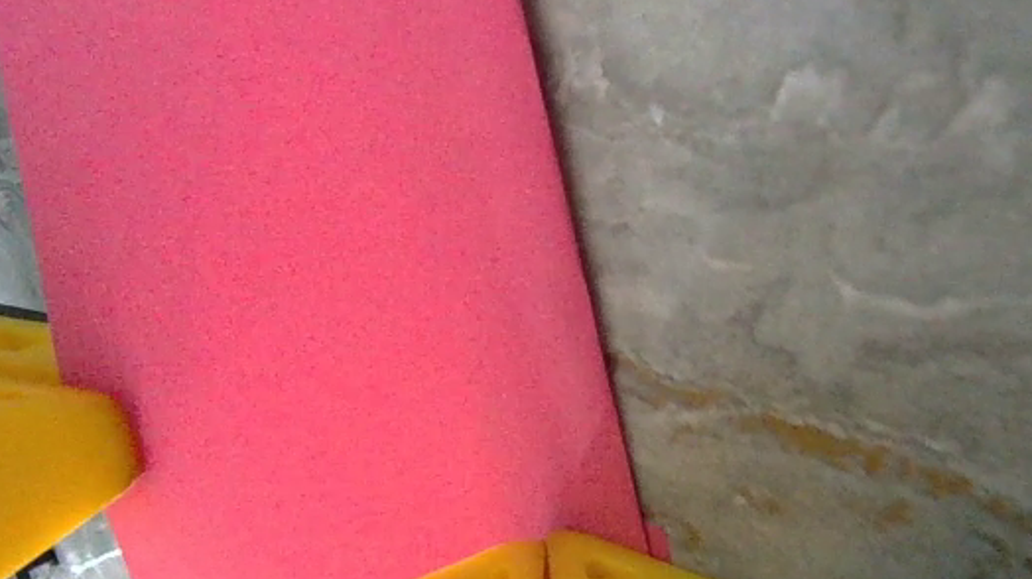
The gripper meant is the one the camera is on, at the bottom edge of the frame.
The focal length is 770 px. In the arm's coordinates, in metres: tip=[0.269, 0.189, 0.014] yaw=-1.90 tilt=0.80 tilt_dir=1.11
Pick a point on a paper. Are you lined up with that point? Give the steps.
Paper: pixel (284, 203)
Where the gripper would land if lowered straight down: (561, 565)
Offset right in the image ≈ -0.034 m
Offset up in the image ≈ 0.043 m
Image right, in the arm's axes = (cos(yaw), sin(yaw)) = (cos(-1.90), sin(-1.90)) = (-0.323, -0.946)
Image up, in the arm's axes = (-sin(yaw), cos(yaw)) = (0.946, -0.323)
Move = offset right × image right + offset up × image up = -0.034 × (-0.323, -0.946) + 0.043 × (0.946, -0.323) = (0.052, 0.018) m
Goal = tip + move = (0.269, 0.189) + (0.052, 0.018) = (0.321, 0.207) m
Distance to move = √(0.052² + 0.018²) = 0.055 m
Lined up (within 0.02 m)? 0.055 ≥ 0.02, so no
